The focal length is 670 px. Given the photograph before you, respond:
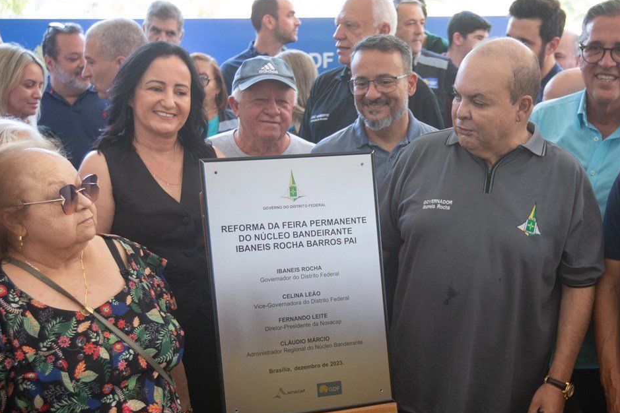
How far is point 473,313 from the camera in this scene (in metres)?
2.18

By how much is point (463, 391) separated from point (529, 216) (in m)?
0.61

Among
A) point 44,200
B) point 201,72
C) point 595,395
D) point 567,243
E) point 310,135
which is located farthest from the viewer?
point 201,72

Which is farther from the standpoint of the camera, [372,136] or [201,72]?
[201,72]

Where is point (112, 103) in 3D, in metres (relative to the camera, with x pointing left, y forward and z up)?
(0.74, 2.47, 0.39)

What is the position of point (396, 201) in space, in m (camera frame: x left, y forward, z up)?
(-0.31, 2.39, 0.02)

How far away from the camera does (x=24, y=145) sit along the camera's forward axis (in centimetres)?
191

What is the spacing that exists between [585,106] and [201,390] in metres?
1.91

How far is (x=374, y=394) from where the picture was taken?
2158 mm

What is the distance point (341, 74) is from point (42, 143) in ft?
7.35

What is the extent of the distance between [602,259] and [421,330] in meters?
0.65

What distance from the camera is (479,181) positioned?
7.32 feet

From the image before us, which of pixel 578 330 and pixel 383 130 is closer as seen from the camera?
pixel 578 330

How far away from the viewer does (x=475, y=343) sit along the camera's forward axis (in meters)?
2.20

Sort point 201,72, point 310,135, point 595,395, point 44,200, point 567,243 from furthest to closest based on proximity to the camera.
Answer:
point 201,72 > point 310,135 > point 595,395 > point 567,243 > point 44,200

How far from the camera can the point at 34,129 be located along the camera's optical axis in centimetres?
240

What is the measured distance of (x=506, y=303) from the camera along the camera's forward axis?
7.14ft

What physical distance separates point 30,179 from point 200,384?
3.37ft

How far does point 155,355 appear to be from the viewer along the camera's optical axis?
189 cm

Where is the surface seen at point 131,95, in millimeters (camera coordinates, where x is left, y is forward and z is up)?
(665, 2456, 411)

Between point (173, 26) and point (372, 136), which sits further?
point (173, 26)

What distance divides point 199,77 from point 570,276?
1559mm

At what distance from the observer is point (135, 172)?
2.35 m
